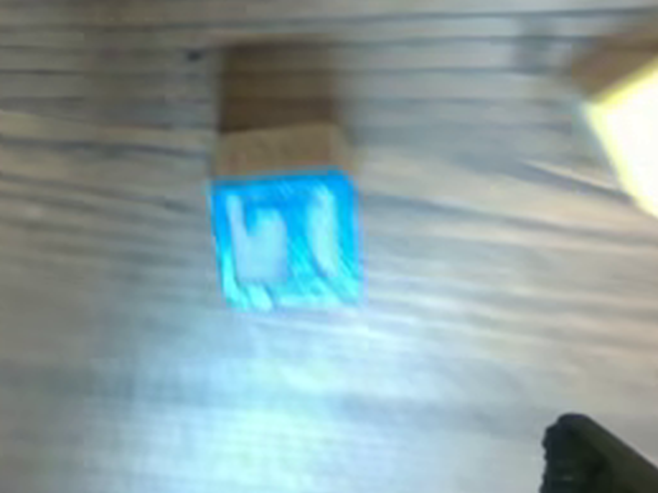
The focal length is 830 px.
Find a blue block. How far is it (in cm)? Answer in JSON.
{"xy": [283, 214], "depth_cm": 16.5}
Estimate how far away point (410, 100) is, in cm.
18.7
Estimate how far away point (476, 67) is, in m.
0.183
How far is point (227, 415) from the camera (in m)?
0.223
